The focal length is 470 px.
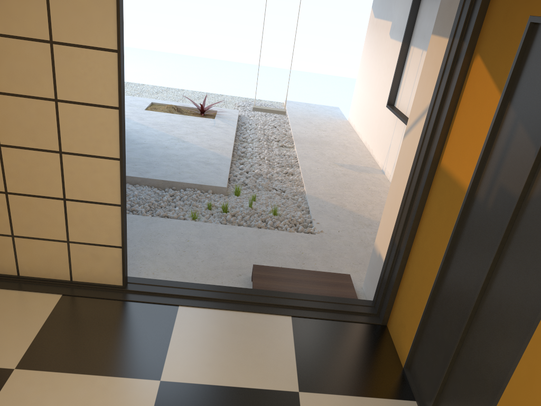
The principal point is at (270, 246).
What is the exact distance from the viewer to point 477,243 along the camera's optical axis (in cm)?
192

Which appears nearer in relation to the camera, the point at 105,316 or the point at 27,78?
the point at 27,78

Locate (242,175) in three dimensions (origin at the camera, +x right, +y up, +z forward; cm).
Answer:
(-31, 79, 514)

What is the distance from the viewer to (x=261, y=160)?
5742mm

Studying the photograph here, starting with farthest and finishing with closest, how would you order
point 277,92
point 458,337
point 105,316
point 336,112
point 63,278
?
1. point 277,92
2. point 336,112
3. point 63,278
4. point 105,316
5. point 458,337

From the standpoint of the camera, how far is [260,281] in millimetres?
3120

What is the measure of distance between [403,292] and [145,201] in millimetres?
2535

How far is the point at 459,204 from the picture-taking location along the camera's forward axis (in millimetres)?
2066

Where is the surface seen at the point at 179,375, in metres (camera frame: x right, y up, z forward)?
(-0.44, -0.62, 2.24)

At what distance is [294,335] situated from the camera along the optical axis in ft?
8.60

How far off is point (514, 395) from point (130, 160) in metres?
4.26

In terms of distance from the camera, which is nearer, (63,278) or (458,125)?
(458,125)

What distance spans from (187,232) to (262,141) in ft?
9.89

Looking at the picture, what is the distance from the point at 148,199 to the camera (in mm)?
4245

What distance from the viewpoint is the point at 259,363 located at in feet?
7.82

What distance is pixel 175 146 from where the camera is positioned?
5.50m

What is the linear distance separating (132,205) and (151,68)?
11301 mm

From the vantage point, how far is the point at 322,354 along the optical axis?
2.51 meters

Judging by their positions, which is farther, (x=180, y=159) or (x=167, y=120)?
(x=167, y=120)

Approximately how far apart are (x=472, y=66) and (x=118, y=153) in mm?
1739

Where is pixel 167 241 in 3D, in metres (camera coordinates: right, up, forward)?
(-0.80, 0.04, 3.62)

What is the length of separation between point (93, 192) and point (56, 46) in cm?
72

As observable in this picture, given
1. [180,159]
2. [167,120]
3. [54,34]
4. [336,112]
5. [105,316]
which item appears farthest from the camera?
[336,112]
